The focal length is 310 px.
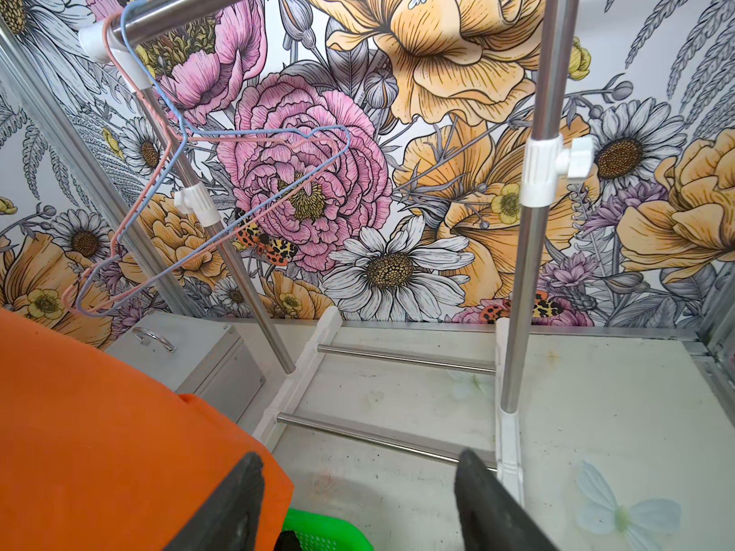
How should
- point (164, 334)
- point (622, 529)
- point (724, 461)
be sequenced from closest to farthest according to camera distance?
point (622, 529)
point (724, 461)
point (164, 334)

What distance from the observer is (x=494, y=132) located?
0.48m

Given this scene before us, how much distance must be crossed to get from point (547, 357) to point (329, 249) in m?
0.47

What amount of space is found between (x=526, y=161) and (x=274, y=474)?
0.972 ft

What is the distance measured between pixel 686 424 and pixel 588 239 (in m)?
0.28

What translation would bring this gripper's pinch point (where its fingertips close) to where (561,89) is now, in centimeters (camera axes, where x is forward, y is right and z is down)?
(13.5, 13.9, -17.6)

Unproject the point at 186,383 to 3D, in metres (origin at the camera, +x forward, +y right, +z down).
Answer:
(0.487, -0.296, 0.165)

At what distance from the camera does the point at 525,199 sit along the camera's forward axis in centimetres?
27.6

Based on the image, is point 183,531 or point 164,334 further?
point 164,334

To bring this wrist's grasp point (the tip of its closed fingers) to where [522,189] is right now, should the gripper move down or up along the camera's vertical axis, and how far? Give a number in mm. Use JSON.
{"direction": "up", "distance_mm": 124}

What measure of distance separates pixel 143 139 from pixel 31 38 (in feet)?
0.71

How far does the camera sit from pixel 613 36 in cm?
39.2

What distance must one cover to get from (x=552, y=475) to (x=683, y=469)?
160 millimetres

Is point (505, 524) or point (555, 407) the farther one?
point (555, 407)

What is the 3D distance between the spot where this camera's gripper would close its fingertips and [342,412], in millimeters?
509

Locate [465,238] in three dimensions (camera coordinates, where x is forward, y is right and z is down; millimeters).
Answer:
(583, 180, -62)

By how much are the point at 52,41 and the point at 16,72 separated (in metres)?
0.10

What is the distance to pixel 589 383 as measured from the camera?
52.0cm

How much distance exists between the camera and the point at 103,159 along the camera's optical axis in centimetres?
66.5

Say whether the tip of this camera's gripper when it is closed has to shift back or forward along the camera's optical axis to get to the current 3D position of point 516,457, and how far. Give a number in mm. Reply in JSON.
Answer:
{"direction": "forward", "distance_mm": 323}

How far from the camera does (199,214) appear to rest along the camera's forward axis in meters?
0.40

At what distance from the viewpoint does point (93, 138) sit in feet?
2.10

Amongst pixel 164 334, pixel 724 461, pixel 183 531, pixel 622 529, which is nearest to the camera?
pixel 183 531

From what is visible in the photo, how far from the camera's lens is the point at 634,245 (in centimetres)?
52.1

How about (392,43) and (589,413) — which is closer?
(392,43)

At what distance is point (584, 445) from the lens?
17.74 inches

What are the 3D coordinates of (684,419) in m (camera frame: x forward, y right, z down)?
(0.453, 0.457, 0.195)
